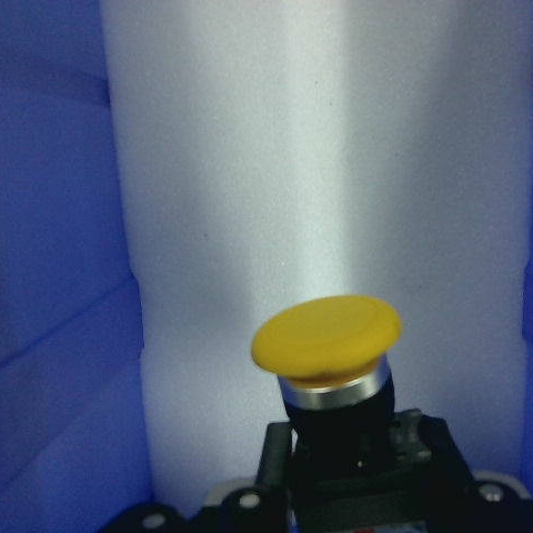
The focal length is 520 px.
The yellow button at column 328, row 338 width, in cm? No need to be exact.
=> 4 centimeters
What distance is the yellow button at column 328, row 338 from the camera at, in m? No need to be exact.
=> 0.14 meters
